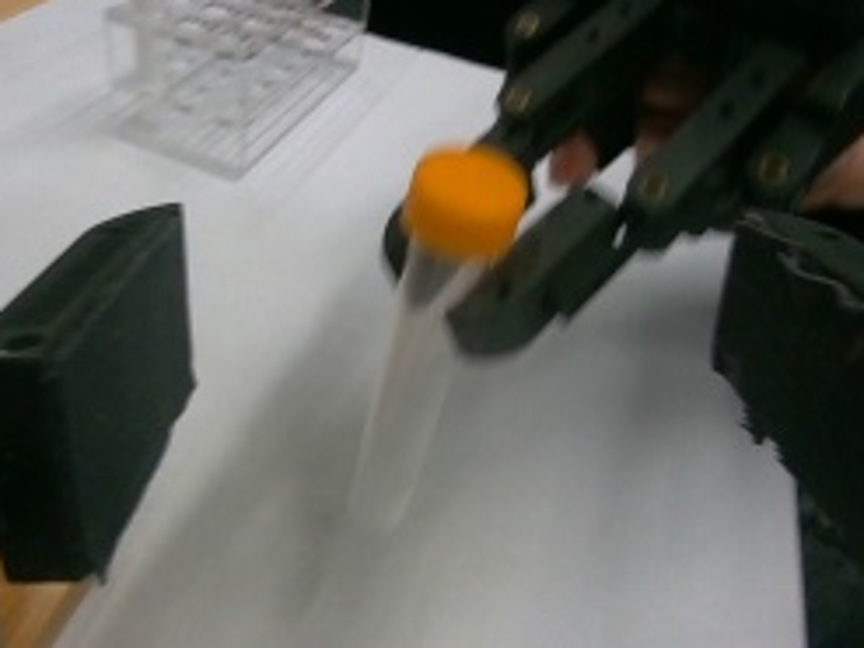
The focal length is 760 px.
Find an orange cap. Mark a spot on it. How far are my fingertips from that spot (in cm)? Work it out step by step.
Where the fingertips would meet: pixel (454, 272), depth ≈ 11.2 cm
Orange cap: pixel (470, 183), depth ≈ 13.3 cm
Ahead = object depth − fingertip depth = 13.3 − 11.2 = 2.1 cm
Right of the fingertips ≈ 0.5 cm
Down from the fingertips ≈ -1.4 cm
Straight-line distance = √(ahead² + right² + down²) = √(2.1² + 0.5² + (-1.4)²) = 2.6 cm
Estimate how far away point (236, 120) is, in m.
0.431
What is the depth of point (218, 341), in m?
0.312
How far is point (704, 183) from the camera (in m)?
0.147
